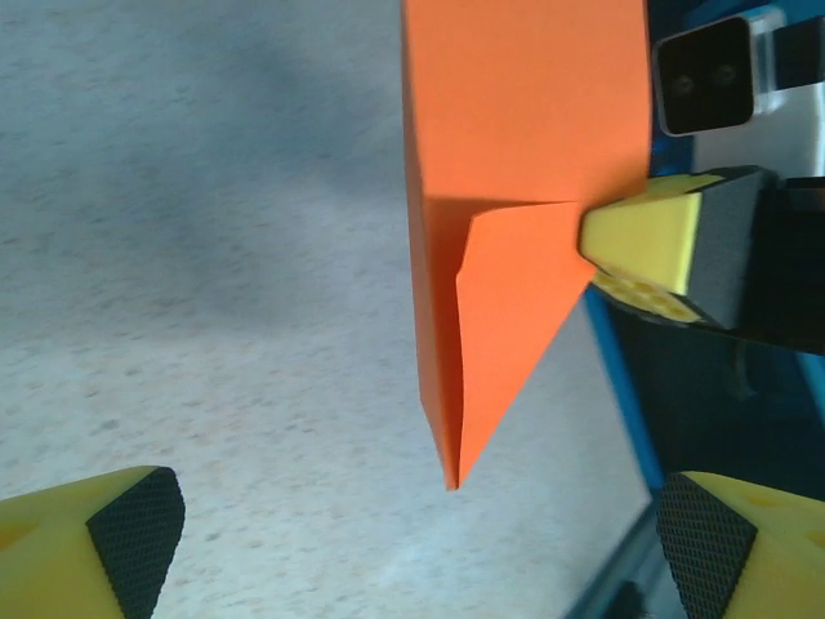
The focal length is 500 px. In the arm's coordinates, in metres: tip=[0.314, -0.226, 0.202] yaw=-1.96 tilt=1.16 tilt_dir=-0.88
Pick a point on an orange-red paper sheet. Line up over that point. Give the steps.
Orange-red paper sheet: pixel (529, 90)
Going straight down, the gripper lands at: (90, 527)
Gap right in the image: about 0.035 m
Gap up in the image: about 0.125 m
Image right, in the arm's axes = (cos(yaw), sin(yaw)) = (cos(-1.96), sin(-1.96)) = (-0.379, -0.925)
Image up, in the arm's axes = (-sin(yaw), cos(yaw)) = (0.925, -0.379)
Move = gap right * image right + gap up * image up = 0.035 * (-0.379, -0.925) + 0.125 * (0.925, -0.379) = (0.102, -0.080) m
Goal = tip + move = (0.314, -0.226) + (0.102, -0.080) = (0.416, -0.306) m
Distance to move = sqrt(0.102^2 + (-0.080)^2) = 0.130 m
Already lined up (within 0.02 m)? 0.130 >= 0.02, so no
